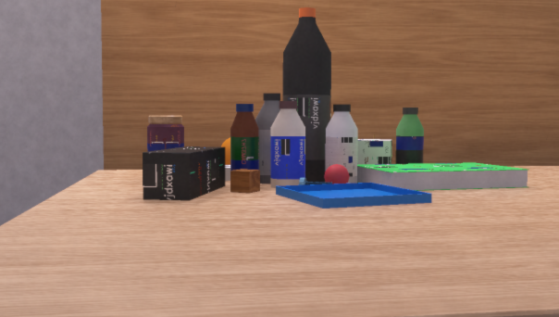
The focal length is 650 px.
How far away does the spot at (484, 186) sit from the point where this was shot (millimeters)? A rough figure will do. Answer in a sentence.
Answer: I'd say 1046 mm.
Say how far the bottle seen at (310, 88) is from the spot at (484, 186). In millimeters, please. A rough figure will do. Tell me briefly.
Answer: About 338 mm.
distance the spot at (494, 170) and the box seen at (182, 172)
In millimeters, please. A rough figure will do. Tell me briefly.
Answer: Best guess: 509 mm.
